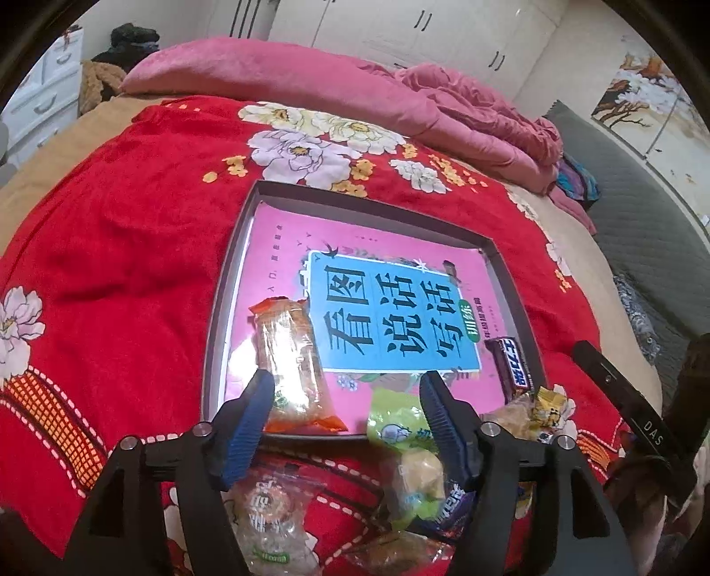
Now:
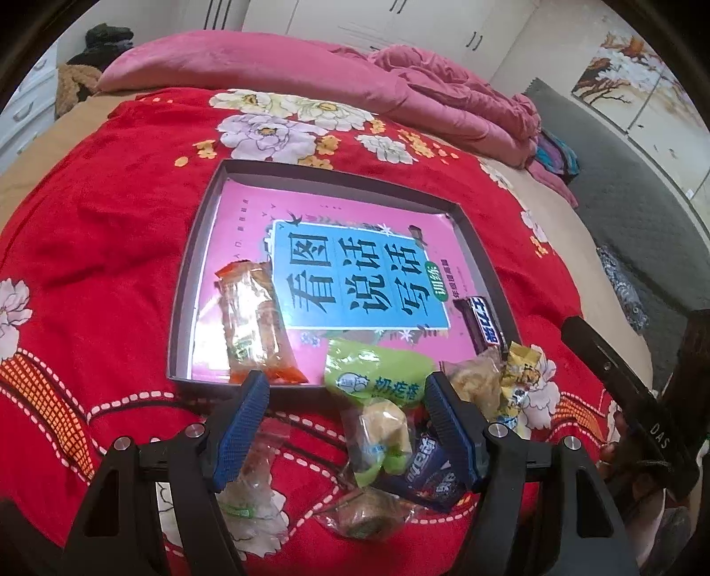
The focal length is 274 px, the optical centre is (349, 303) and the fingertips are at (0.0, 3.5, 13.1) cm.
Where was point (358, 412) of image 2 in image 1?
[397, 462]
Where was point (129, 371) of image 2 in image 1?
[154, 407]
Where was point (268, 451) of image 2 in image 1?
[303, 496]
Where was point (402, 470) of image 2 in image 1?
[434, 516]
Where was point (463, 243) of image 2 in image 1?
[494, 280]
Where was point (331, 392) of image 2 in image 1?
[372, 443]
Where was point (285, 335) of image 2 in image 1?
[324, 381]
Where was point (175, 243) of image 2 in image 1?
[204, 267]
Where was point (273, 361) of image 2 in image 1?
[314, 411]
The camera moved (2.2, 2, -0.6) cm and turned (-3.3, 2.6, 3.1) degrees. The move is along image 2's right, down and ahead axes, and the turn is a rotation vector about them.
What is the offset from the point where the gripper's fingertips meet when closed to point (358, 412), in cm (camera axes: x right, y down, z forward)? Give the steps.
Match in image 1: (397, 462)
Lens distortion: too large to triangulate
Estimated depth: about 15.6 cm
Right of the camera: about 0.5 cm
Down from the camera: about 6.6 cm
From the fingertips = (right, down, depth) - fingertips = (0.5, 6.6, 15.6) - (0.0, 3.5, 13.1) = (0.5, 3.1, 2.5) cm
Is that point where the fingertips would close? no
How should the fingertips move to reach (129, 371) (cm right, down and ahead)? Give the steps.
Match in image 1: (154, 407)
Lens distortion: too large to triangulate
Estimated depth: about 13.3 cm
Right of the camera: about -14.5 cm
Down from the camera: about 4.4 cm
From the fingertips = (right, down, depth) - fingertips = (-14.5, 4.4, 13.3) - (0.0, 3.5, 13.1) = (-14.5, 0.9, 0.2) cm
Is that point where the fingertips would close? no
